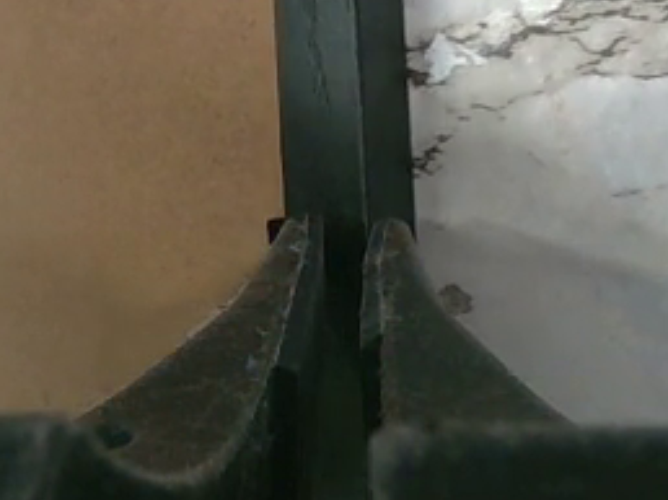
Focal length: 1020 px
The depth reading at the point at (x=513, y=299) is 15 cm.
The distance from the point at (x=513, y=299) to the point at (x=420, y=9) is 5 cm.
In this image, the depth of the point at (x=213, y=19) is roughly 17 cm.
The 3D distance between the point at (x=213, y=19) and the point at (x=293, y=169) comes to 3 cm.
